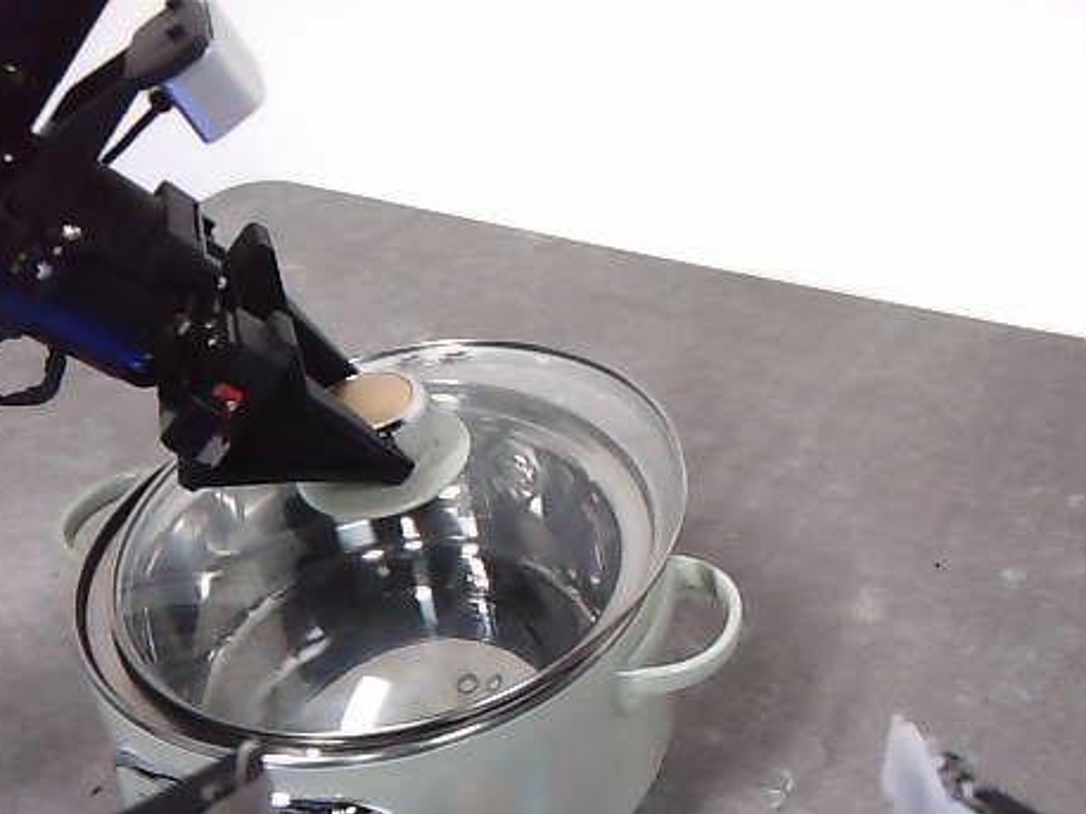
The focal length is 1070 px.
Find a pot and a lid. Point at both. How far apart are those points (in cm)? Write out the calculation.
Pot: pixel (406, 622), depth ≈ 53.3 cm
Lid: pixel (273, 615), depth ≈ 49.7 cm
Offset in the image plane ≈ 5.6 cm
Depth offset = 53.3 − 49.7 = 3.6 cm
Total distance = √(offset in the image plane² + depth offset²) = √(5.6² + 3.6²) = 6.7 cm
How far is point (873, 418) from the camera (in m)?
0.710
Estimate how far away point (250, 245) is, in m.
0.376
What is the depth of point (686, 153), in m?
0.833
